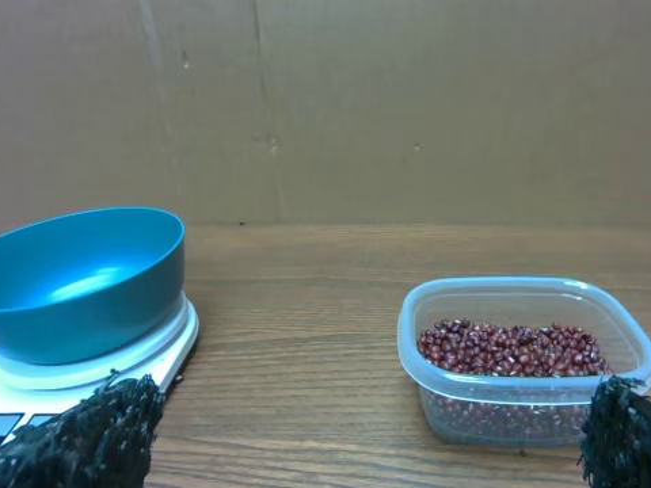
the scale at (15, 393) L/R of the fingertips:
left
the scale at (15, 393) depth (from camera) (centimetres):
32
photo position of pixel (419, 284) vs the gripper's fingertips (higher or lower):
higher
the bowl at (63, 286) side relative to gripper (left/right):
left
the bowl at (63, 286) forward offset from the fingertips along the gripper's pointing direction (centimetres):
27
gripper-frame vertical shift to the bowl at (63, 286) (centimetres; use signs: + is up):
-13
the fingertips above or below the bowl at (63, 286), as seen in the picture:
below
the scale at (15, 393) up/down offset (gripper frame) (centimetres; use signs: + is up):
-16
